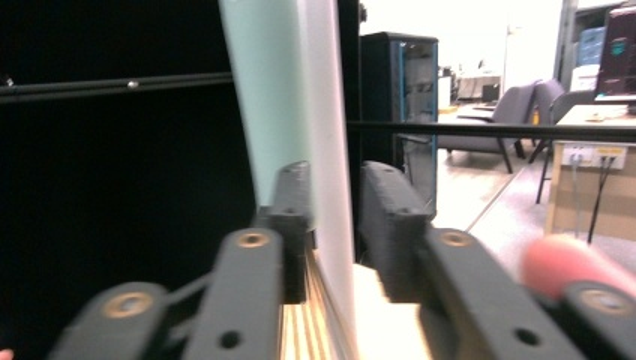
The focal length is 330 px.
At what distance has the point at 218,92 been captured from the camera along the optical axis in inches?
48.86

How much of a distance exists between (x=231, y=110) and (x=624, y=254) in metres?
2.042

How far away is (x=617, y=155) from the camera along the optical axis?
1.126 m

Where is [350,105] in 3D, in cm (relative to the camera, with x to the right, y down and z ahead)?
(13.9, -31.0, 136.8)

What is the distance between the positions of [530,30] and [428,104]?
2.862m

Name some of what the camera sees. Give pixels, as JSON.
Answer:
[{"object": "white pole", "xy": [330, 135]}]

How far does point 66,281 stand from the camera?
0.962m

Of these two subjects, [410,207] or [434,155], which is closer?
[410,207]

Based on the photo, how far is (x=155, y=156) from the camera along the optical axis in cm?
110.1

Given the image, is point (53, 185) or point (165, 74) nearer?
point (53, 185)

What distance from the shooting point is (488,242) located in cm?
192.1

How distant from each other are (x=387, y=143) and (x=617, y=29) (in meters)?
0.955

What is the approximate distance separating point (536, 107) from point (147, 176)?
127.96 inches

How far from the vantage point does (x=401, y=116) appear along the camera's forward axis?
157.9 centimetres

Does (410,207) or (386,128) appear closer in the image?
(410,207)

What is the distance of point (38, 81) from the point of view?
2.786ft

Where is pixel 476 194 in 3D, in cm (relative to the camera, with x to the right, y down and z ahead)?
(129.2, 11.8, 264.0)

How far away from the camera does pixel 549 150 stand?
3102 millimetres
